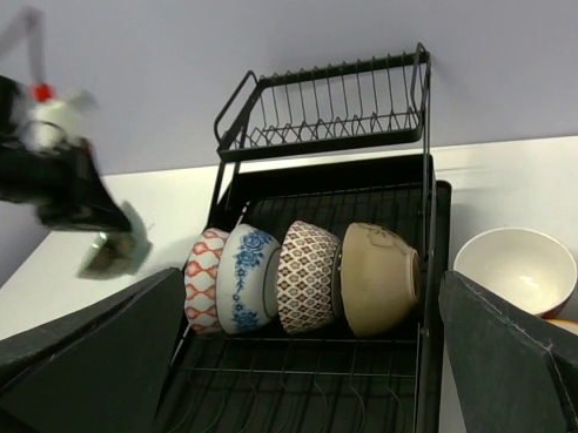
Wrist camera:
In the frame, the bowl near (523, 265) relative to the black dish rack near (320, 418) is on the right.
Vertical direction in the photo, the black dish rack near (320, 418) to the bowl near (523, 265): up.
